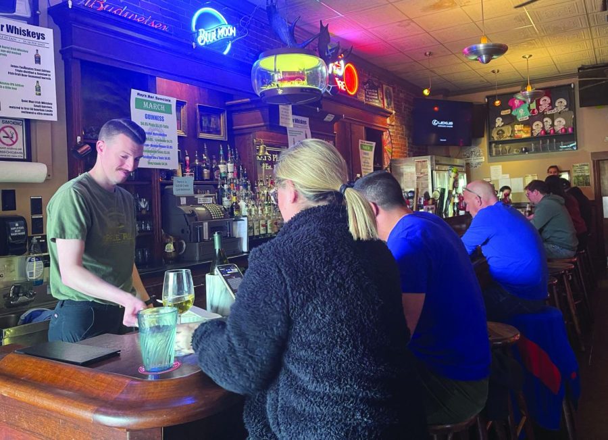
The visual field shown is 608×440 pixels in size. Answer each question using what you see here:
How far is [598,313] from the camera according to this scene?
566 cm

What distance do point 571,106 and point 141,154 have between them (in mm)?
9276

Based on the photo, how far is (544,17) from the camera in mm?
6156

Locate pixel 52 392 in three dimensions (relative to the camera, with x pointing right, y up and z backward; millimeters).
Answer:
(-589, -403, -1149)

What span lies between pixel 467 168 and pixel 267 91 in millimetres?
7349

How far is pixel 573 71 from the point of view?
9.05 meters

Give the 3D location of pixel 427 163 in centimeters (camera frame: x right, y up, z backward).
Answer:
(211, 97, -836)

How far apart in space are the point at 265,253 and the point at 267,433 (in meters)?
0.43

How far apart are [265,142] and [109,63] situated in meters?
1.88

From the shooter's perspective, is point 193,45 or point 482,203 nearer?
point 482,203

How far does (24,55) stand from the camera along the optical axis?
3.26 m

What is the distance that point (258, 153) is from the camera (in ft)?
16.8

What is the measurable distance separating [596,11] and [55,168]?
249 inches

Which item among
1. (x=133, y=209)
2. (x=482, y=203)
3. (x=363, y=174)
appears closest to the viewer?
(x=133, y=209)

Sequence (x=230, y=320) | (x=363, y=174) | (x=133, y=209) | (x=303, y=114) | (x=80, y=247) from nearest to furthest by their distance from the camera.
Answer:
(x=230, y=320), (x=80, y=247), (x=133, y=209), (x=303, y=114), (x=363, y=174)

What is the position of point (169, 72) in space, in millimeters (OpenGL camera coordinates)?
(-1165, 1280, -4266)

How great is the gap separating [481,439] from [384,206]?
3.55 feet

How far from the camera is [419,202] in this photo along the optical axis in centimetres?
820

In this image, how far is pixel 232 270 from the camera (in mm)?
1753

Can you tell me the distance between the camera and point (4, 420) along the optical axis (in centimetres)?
131

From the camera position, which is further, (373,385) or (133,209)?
(133,209)

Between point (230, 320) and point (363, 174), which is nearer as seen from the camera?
point (230, 320)

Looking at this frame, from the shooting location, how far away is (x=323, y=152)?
4.56 ft
